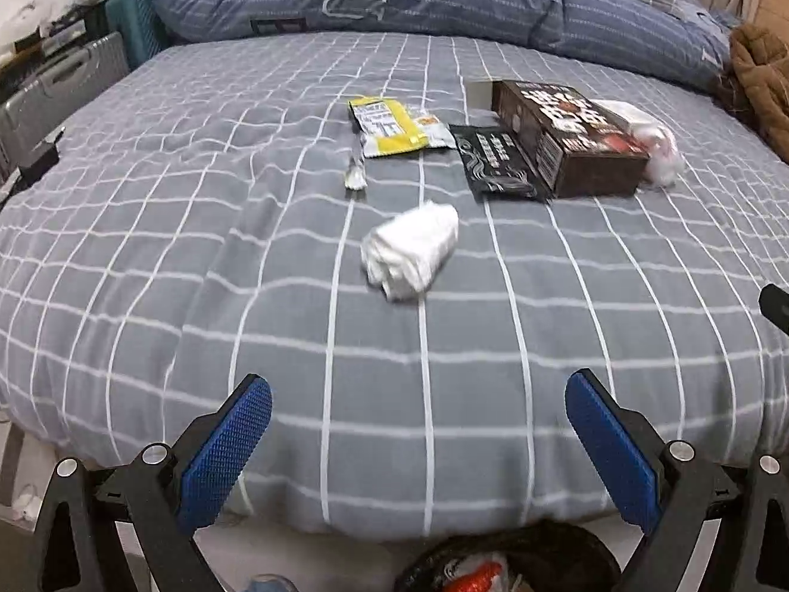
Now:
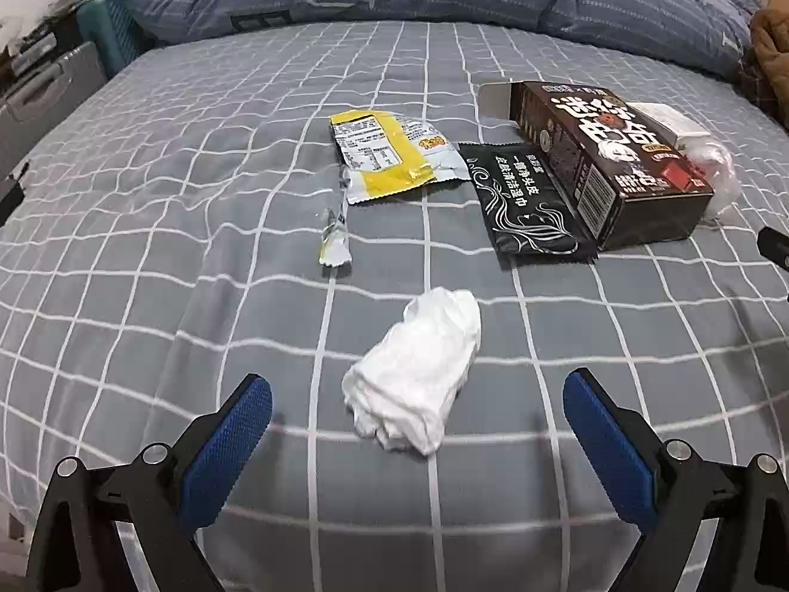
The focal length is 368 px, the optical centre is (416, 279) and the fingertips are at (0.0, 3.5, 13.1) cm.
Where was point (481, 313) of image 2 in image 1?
[460, 223]
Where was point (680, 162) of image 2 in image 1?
[623, 136]
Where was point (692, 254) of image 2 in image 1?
[636, 207]
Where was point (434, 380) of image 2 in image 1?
[425, 238]
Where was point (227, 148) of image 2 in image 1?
[263, 122]
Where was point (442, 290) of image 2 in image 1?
[432, 203]
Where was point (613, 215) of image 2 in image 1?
[562, 167]
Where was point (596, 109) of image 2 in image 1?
[557, 100]
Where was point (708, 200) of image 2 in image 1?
[645, 162]
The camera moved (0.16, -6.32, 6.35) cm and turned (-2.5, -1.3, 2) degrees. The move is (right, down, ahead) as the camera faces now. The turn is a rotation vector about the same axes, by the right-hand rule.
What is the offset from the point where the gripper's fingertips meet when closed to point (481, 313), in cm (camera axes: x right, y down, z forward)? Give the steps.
Match in image 1: (460, 223)
Lens distortion: small
Corrected for the turn = (460, 223) rotated by (2.5, 1.3, -2) degrees = (467, 205)
Disparity in y = 205 - 313 = -108 px
Pixels from centre = 205 - 279 = -74 px
Depth = (focal length × move down - pixels from centre × move ahead) / disparity = (368 × (-6.32) - (-74) × 6.35) / (-108) = (-2325.76 - (-469.9)) / (-108) = -1855.86 / (-108) = 17.2 cm
Right of the camera = (x - centre x) × depth / focal length = (481 - 416) × 17.2 / 368 = 3.0 cm
Down from the camera = (y - centre y) × depth / focal length = (313 - 279) × 17.2 / 368 = 1.6 cm
From the fingertips = (right, down, depth) - fingertips = (3.0, 1.6, 17.2) - (0.0, 3.5, 13.1) = (3.0, -1.9, 4.1) cm
Between the fingers? no
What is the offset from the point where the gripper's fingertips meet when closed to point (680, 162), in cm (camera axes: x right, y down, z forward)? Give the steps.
Match in image 1: (623, 136)
Lens distortion: too large to triangulate
Depth ≈ 19.4 cm
Right of the camera ≈ 18.1 cm
Down from the camera ≈ -8.0 cm
From the fingertips = (right, down, depth) - fingertips = (18.1, -8.0, 19.4) - (0.0, 3.5, 13.1) = (18.1, -11.5, 6.3) cm
Between the fingers? no
